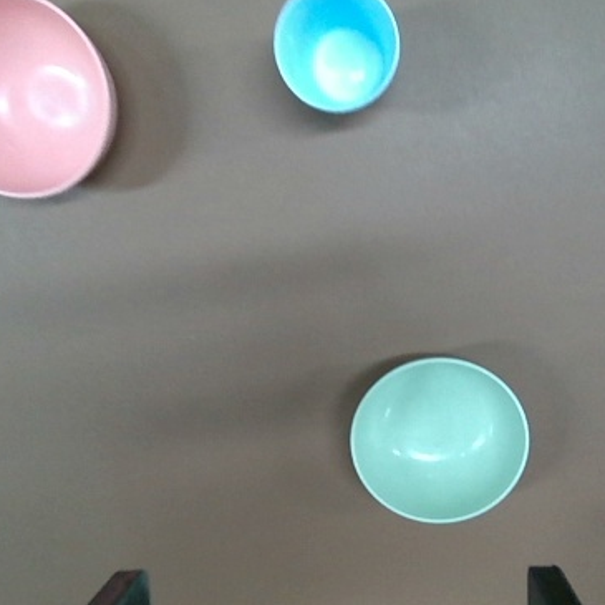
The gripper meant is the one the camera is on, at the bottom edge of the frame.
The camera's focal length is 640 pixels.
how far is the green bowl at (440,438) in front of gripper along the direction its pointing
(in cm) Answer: 36cm or so.
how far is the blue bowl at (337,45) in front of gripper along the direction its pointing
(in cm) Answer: 33cm or so.
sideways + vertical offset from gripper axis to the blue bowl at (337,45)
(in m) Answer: Go 0.02m left and 0.24m up.
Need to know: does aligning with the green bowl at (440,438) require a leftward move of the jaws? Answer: Nope
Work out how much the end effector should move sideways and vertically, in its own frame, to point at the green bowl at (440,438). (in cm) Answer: Move the gripper 6cm right and 6cm down.
